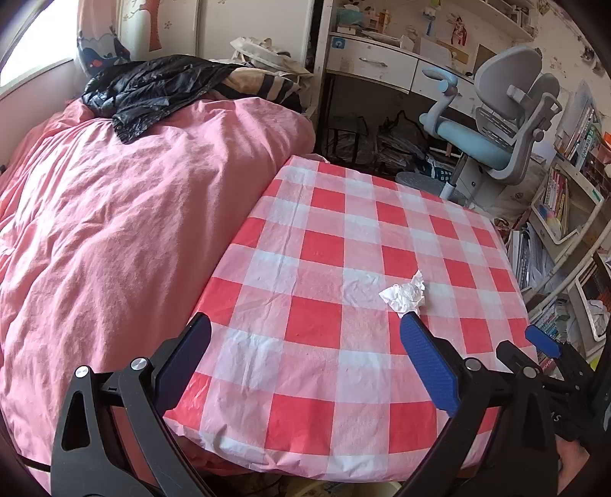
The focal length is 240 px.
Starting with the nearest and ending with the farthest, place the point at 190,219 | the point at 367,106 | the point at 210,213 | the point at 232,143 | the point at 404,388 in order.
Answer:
1. the point at 404,388
2. the point at 190,219
3. the point at 210,213
4. the point at 232,143
5. the point at 367,106

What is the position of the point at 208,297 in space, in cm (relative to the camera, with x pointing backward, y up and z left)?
(-23.6, -5.3, 10.3)

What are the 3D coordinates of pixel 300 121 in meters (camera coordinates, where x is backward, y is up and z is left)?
(-0.565, 0.339, 0.009)

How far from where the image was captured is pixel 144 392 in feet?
0.167

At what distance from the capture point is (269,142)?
44.8cm

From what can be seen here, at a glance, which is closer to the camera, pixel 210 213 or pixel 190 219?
pixel 190 219

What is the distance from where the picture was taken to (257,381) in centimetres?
18.5

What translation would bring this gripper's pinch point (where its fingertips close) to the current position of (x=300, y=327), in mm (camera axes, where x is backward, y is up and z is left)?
(-102, -46, 4)

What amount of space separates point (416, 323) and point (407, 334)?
12 mm

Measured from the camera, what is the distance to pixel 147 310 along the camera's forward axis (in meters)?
0.189

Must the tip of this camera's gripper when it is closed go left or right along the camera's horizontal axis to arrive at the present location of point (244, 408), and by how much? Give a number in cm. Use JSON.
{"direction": "left", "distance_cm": 5.1}

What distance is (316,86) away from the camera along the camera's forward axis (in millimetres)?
869

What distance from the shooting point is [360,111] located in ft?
4.623

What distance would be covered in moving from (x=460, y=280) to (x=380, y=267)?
14.3 cm

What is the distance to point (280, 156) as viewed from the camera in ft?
1.510

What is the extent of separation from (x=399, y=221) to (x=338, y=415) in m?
0.313

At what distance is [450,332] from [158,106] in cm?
72.6

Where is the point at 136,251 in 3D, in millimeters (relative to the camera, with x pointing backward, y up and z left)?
(-209, -3, 182)

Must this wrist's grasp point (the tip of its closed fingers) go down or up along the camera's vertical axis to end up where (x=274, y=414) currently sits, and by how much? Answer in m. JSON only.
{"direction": "down", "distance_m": 0.108}

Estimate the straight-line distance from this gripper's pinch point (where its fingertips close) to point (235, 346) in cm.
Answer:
11.5

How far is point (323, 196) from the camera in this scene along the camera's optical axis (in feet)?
1.290

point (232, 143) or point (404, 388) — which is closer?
point (404, 388)

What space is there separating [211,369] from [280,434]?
0.084 m

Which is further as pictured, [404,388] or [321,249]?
[321,249]

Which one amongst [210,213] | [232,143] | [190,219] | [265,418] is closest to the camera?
[265,418]

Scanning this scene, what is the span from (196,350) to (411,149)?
1.589 metres

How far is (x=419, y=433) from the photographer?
0.157 m
